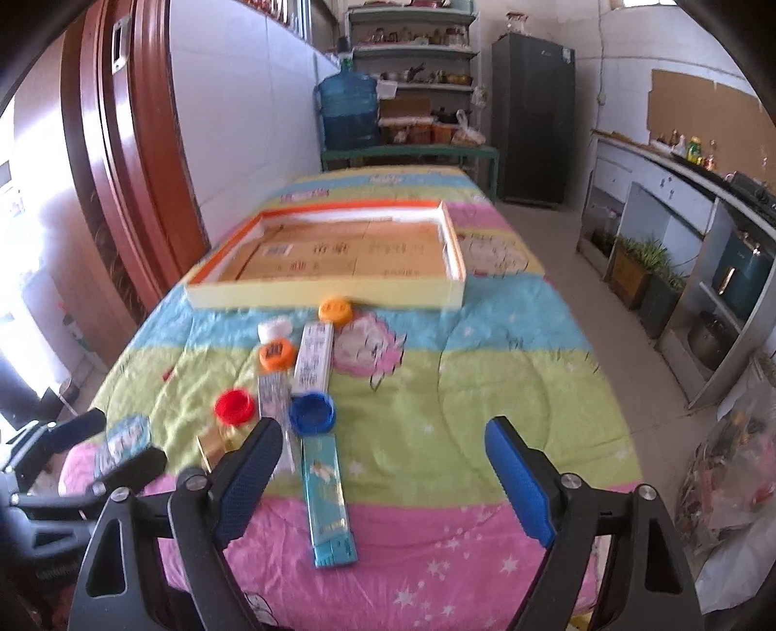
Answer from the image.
Operator: Seen through the back of a slide of this image, which side holds the red cap at (x=234, y=406), right or left?
Robot: Right
Operator: If the red cap at (x=234, y=406) were slid sideways to the nearer side edge of the photo, which edge would it reach, right or left?
Robot: Left
Operator: If a spotlight crossed the photo starting at the left edge, would it light the dark fridge at (x=533, y=121) before or after lighting the centre?
Robot: After
